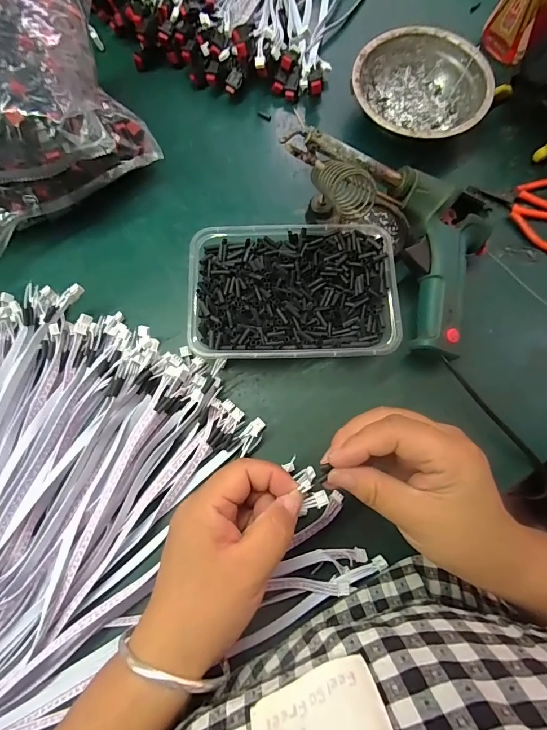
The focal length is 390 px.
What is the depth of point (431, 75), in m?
0.354
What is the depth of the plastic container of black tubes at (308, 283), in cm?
32.2
